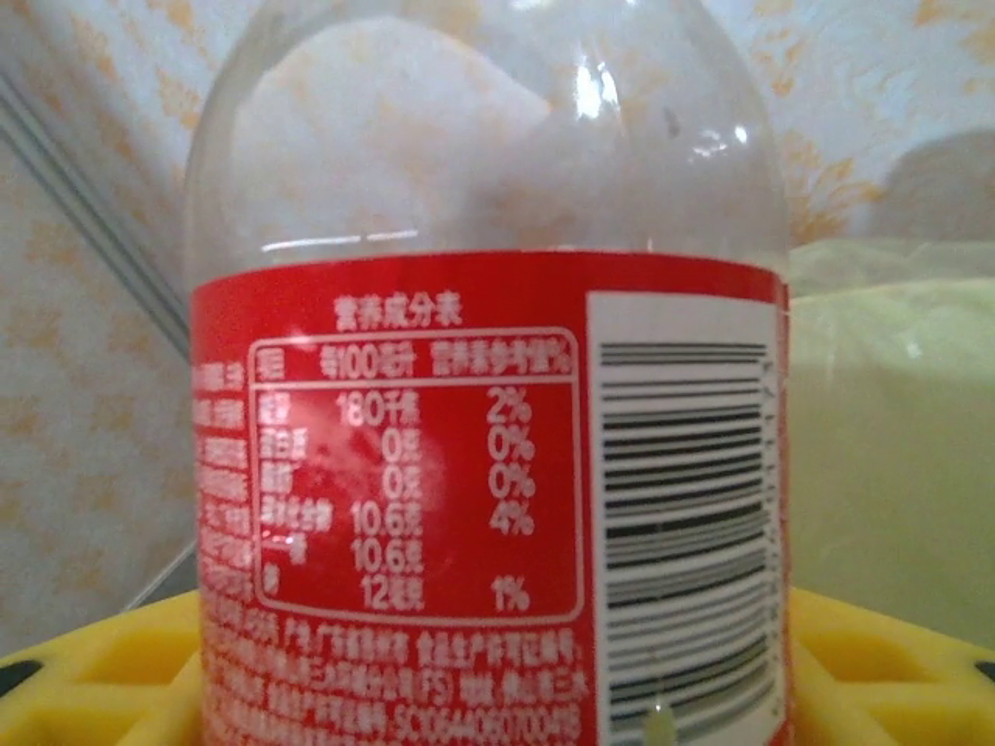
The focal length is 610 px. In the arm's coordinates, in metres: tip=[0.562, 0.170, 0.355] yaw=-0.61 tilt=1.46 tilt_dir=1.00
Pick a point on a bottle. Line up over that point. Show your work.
Bottle: pixel (482, 435)
Where the gripper would land: (506, 596)
Error right in the picture ~ 0.015 m, ignoring height (the point only appears left of the landing spot because of the viewpoint)
Error up in the picture ~ -0.022 m, ignoring height (the point only appears above the landing spot because of the viewpoint)
Picture right, in the arm's axes = (cos(yaw), sin(yaw)) = (cos(-0.61), sin(-0.61)) = (0.820, -0.573)
Picture up, in the arm's axes = (-sin(yaw), cos(yaw)) = (0.573, 0.820)
Move = error right * picture right + error up * picture up = 0.015 * (0.820, -0.573) + (-0.022) * (0.573, 0.820) = (0.000, -0.027) m
New position = tip + move = (0.562, 0.170) + (0.000, -0.027) = (0.562, 0.143) m
Distance to move = sqrt(0.000**2 + (-0.027)**2) = 0.027 m
Lined up before moving (within 0.02 m)? 0.027 >= 0.02, so no
